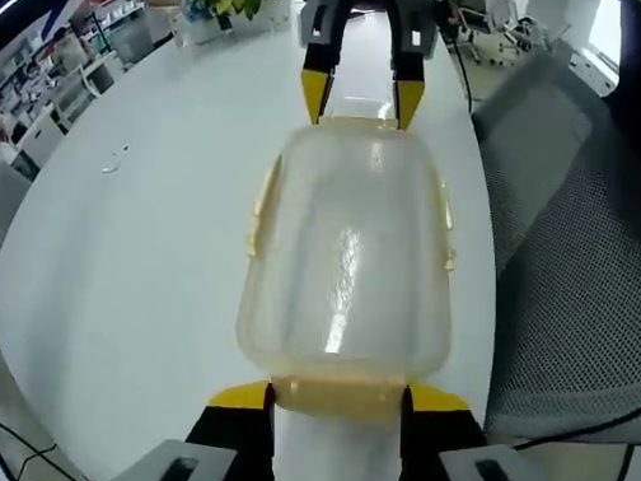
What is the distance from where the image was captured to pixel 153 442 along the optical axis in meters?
0.169

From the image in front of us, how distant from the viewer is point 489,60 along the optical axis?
87.55 inches

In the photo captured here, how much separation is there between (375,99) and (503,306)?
33.5 cm

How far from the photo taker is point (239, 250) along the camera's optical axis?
260 millimetres

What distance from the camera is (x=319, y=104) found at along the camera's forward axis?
0.619 ft

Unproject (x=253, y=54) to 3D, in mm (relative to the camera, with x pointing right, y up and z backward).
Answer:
(-170, 456, -530)

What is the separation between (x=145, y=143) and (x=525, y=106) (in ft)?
2.001

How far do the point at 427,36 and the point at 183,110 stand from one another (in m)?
0.453

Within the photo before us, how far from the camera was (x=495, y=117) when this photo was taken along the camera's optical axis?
0.314 m

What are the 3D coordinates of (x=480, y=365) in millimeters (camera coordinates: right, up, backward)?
(136, -106, -183)

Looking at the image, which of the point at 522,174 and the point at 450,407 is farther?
the point at 522,174

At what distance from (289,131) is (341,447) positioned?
0.360 metres

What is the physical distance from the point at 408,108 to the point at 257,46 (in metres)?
0.612

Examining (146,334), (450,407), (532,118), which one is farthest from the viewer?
(532,118)

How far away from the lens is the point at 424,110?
35.3 centimetres

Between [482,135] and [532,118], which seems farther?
[482,135]

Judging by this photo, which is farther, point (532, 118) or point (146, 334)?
point (532, 118)

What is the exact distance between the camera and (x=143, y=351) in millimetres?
216

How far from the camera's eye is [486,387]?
0.172 meters

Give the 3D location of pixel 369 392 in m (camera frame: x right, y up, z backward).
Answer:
(0.021, -0.067, -0.104)

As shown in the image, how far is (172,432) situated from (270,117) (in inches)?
16.05

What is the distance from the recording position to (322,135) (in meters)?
0.192

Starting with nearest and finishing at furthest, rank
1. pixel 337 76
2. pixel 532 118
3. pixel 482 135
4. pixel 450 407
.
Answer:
pixel 450 407, pixel 532 118, pixel 482 135, pixel 337 76
